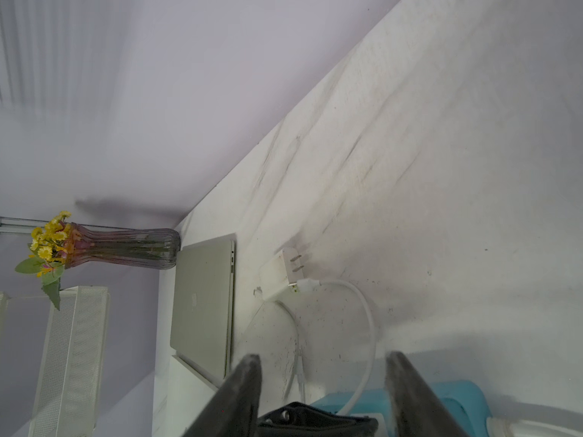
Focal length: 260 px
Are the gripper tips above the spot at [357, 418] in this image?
yes
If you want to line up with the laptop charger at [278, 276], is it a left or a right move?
left
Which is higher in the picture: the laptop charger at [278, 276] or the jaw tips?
the laptop charger at [278, 276]
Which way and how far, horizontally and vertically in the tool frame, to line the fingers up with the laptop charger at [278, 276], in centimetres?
left 5.4 cm and down 10.7 cm
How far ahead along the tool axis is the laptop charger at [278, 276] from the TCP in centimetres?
18.9 cm
